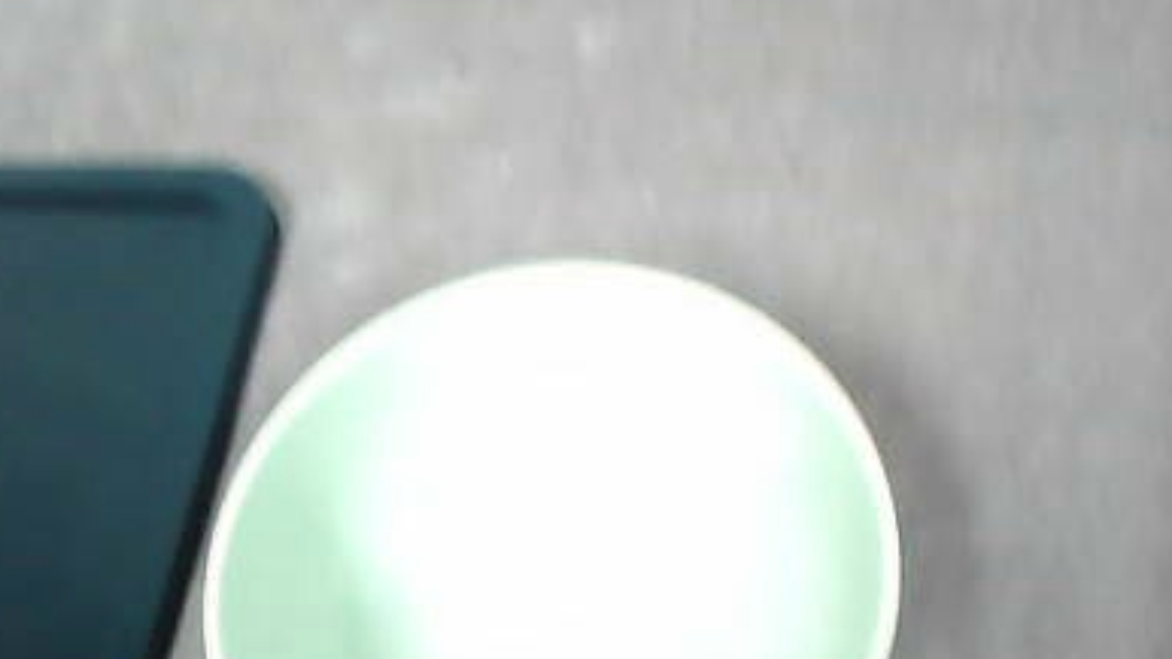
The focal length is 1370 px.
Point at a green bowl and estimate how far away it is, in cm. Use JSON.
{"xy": [554, 563], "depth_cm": 32.7}
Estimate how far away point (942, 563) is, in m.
0.307
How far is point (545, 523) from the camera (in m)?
0.332
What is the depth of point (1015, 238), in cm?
34.1
